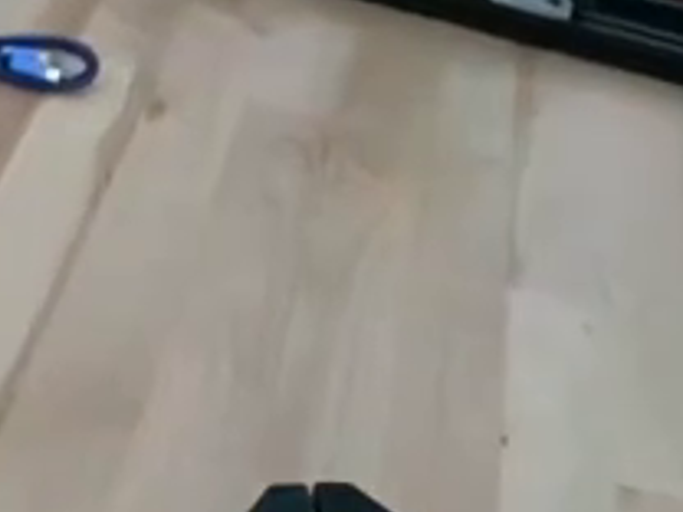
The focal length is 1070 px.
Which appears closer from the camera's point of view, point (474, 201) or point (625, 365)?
point (625, 365)

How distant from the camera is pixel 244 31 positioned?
1.945 feet

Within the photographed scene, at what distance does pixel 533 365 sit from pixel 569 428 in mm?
33

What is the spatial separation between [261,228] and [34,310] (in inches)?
4.53

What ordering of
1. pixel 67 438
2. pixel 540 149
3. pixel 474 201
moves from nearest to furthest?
1. pixel 67 438
2. pixel 474 201
3. pixel 540 149

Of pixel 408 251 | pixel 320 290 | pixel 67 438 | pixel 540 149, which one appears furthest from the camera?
pixel 540 149

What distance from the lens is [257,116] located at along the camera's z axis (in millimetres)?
539

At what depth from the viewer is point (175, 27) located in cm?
58.0

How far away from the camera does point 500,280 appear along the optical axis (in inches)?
19.50

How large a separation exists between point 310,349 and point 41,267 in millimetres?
116

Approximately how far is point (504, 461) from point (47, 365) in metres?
0.181

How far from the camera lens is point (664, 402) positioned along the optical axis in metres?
0.464

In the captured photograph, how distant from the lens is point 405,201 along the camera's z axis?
1.706ft

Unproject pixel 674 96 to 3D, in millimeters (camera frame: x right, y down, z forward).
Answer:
(189, -90, 650)

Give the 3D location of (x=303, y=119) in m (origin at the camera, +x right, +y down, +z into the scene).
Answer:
(-0.021, -0.068, 0.546)

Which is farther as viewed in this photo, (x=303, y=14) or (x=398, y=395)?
(x=303, y=14)

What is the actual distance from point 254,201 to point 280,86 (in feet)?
0.310

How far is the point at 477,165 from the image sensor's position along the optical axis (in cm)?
55.4

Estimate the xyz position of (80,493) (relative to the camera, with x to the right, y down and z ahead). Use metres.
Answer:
(-0.091, 0.083, 0.357)

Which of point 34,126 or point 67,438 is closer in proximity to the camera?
point 67,438

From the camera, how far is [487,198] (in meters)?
0.536

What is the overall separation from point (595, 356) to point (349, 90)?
196 mm

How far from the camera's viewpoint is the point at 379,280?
1.559 feet
